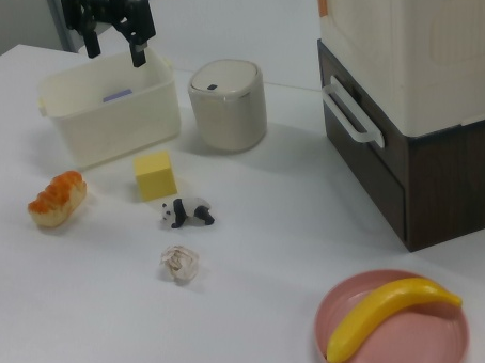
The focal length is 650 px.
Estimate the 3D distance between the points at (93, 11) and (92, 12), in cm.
0.2
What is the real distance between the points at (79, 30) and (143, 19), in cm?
12.3
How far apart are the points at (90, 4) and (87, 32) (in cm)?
6.3
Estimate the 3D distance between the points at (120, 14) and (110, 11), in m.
0.014
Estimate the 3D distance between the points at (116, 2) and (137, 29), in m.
0.046
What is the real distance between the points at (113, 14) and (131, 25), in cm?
3.0
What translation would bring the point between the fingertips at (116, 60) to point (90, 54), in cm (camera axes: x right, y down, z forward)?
-4.2, -0.9, 0.8
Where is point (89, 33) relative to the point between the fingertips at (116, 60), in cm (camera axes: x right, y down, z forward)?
-4.1, -4.0, -0.2
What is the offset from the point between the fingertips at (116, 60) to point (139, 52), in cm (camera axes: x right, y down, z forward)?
4.2, -0.7, -4.1
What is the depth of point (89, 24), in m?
0.946
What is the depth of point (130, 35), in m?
0.914
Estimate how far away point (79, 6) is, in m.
0.963
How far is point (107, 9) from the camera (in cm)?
90.4
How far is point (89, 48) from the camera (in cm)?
97.3
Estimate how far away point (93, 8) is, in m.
0.918
